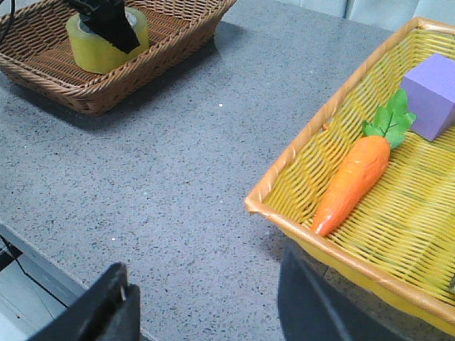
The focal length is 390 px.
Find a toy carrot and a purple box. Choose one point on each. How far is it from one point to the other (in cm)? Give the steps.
Toy carrot: at (365, 162), depth ≈ 37.8 cm
Purple box: at (427, 83), depth ≈ 41.3 cm
Offset across the image ≈ 11.5 cm
Depth offset = 41.3 − 37.8 = 3.5 cm
Total distance = √(offset across the image² + depth offset²) = √(11.5² + 3.5²) = 12.0 cm
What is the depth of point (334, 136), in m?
0.408
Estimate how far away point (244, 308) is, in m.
0.322
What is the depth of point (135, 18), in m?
0.551
